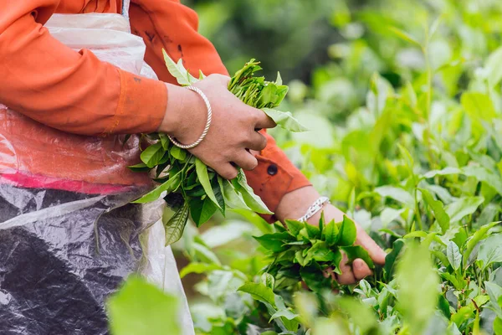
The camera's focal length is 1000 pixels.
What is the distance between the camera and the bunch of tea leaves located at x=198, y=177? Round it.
approximately 52 in
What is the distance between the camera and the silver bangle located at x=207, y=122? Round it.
approximately 51 in
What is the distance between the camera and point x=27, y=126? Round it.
approximately 51 in
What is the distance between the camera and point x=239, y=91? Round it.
approximately 53 in
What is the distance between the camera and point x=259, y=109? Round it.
approximately 53 in
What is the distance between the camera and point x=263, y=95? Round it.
approximately 54 in
